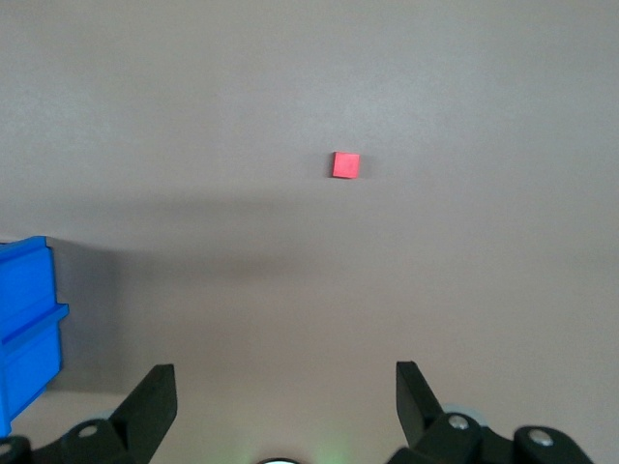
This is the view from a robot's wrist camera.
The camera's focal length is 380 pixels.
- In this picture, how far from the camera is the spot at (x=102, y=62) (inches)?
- 21.3 in
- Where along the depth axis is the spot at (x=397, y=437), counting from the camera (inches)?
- 26.9 in
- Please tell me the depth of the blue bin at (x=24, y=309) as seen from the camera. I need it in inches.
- 21.2 in
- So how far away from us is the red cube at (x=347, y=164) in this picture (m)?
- 0.547 m
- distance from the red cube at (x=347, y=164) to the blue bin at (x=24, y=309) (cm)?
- 51.6 cm
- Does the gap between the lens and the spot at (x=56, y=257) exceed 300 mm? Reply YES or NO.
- YES
